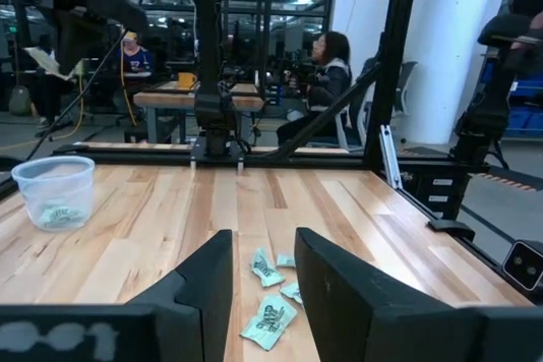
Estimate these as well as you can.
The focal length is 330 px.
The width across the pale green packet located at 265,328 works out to three centimetres.
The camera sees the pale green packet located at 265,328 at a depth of thirty-one centimetres.
